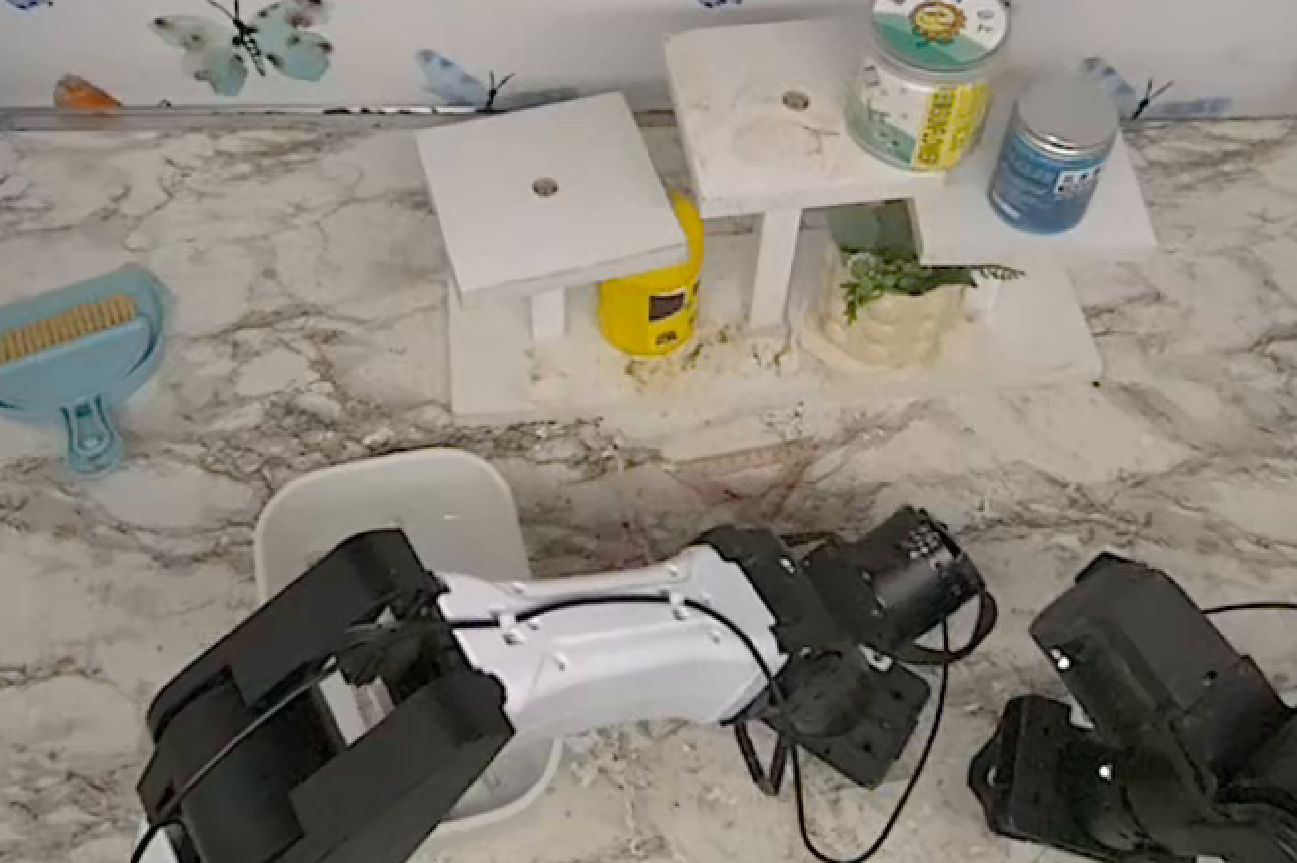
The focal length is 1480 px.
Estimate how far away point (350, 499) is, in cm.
93.7
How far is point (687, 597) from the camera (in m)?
0.62
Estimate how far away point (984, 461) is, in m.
1.03
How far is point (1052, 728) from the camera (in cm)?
72.8
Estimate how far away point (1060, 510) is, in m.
1.01
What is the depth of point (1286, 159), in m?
1.22
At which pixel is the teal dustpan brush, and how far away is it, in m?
(44, 357), 1.059 m
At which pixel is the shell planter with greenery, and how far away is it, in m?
(885, 306), 0.999 m
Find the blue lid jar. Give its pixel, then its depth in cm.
(1044, 169), 90.8 cm
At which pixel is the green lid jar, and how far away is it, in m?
(923, 91), 0.839 m
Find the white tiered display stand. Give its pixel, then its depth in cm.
(725, 218), 88.5 cm
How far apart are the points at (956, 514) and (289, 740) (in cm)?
60.5
